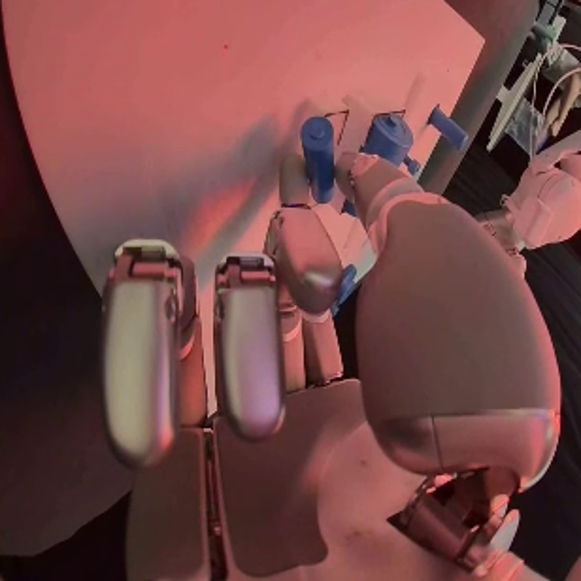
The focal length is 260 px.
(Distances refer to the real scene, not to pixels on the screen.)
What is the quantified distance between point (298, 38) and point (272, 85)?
1.9 cm

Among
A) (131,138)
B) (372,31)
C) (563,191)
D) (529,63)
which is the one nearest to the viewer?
(131,138)

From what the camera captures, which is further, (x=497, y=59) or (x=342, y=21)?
(x=497, y=59)

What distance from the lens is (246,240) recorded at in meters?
0.15

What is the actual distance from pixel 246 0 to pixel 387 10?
0.273 feet

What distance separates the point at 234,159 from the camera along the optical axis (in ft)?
0.35

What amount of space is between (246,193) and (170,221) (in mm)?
39

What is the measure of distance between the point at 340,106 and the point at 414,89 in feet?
0.29

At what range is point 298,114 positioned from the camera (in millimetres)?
110

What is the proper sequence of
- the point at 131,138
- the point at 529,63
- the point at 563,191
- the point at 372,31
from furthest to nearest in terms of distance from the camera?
the point at 529,63, the point at 563,191, the point at 372,31, the point at 131,138

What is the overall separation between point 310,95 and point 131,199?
0.284ft

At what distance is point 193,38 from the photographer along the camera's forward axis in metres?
0.06

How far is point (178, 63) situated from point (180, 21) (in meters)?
0.01

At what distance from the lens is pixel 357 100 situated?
0.12 m

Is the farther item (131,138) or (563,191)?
(563,191)

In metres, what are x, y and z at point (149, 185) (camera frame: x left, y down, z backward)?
(0.055, -0.029, -0.087)

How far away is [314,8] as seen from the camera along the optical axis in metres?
0.07

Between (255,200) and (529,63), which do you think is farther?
(529,63)

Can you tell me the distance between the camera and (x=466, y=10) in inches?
4.86

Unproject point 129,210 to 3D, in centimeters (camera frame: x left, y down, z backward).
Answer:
(6.3, -2.2, -8.7)

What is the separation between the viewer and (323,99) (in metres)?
0.11

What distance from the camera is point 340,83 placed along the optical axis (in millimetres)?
111

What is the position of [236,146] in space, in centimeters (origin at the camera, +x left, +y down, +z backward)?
(2.5, -4.8, -10.2)
